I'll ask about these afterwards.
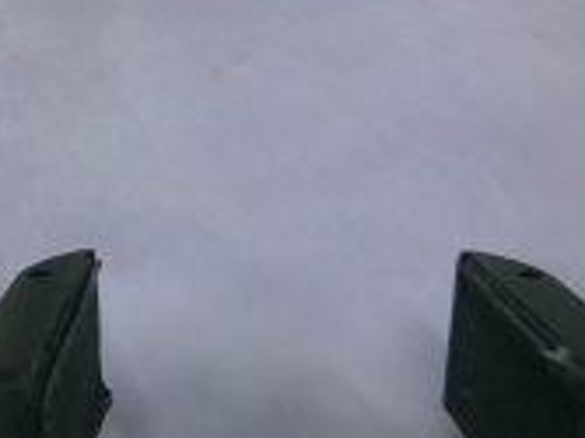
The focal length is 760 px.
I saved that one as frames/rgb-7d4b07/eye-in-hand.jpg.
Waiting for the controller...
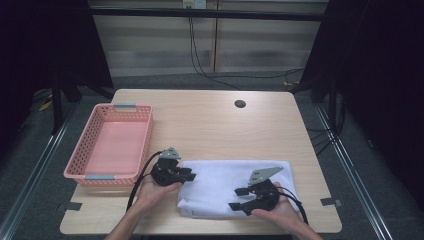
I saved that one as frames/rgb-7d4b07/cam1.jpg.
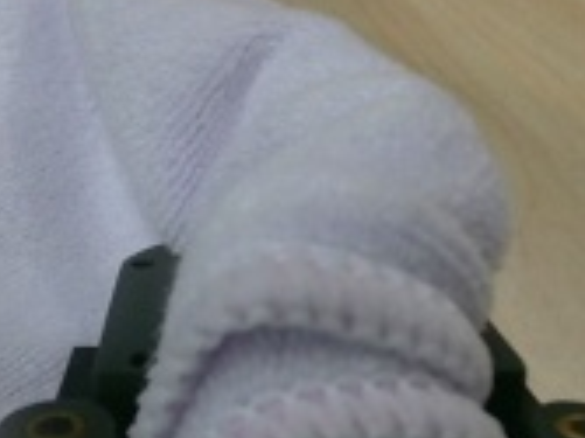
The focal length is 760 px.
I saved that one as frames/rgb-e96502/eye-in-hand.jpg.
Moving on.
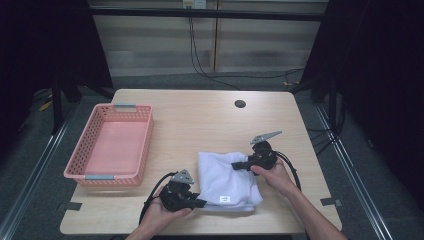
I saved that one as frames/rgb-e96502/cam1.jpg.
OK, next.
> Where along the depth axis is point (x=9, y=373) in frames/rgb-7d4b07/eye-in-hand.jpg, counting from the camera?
3 inches.
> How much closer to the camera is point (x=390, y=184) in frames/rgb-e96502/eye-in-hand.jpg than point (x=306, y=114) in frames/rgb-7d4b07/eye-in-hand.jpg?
3 inches.
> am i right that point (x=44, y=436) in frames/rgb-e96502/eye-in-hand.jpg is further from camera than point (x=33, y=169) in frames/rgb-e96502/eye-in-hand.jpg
No.
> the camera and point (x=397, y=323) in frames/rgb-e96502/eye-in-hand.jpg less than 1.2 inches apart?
No.
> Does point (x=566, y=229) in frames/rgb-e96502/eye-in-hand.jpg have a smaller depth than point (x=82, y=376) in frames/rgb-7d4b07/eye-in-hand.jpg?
No.
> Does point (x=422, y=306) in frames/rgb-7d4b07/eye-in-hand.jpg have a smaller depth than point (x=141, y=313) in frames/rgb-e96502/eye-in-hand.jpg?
No.
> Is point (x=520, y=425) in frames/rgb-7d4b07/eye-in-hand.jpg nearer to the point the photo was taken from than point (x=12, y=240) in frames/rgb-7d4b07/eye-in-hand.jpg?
Yes.
